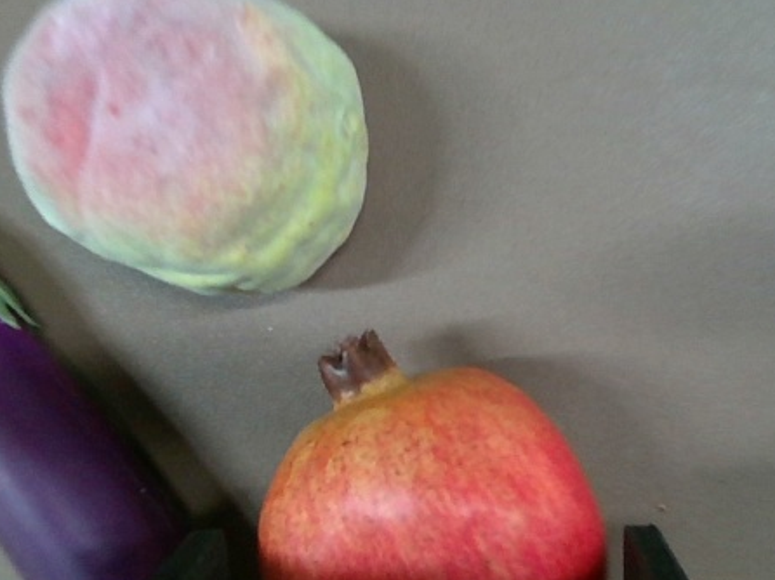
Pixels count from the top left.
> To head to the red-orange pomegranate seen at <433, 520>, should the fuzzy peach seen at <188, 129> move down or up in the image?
Down
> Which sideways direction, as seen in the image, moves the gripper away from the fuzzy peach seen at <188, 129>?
Right
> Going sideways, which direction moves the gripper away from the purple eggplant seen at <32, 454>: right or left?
Right
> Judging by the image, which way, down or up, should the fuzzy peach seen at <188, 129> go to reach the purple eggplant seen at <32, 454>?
Down
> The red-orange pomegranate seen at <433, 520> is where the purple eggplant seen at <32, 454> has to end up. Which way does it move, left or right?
Right
